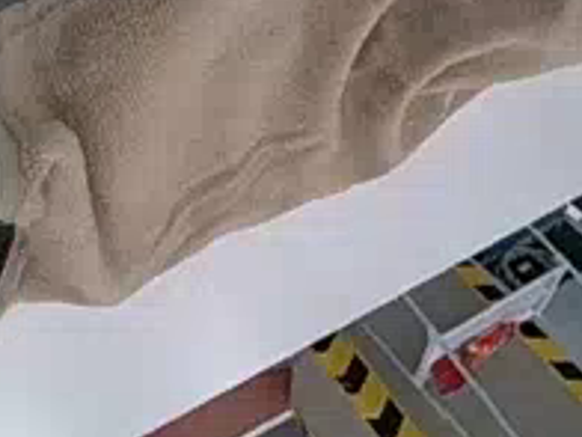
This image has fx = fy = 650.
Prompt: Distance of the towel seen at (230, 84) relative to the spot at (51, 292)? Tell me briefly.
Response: The straight-line distance between the spot at (51, 292) and the towel seen at (230, 84) is 131 mm.

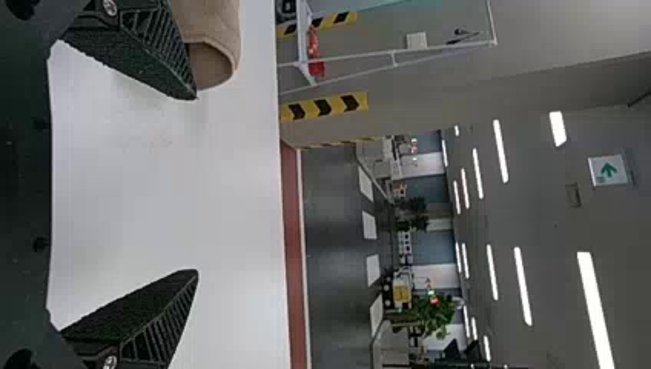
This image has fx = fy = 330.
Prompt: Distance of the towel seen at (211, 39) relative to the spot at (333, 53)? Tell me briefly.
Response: The straight-line distance between the spot at (333, 53) and the towel seen at (211, 39) is 2182 mm.

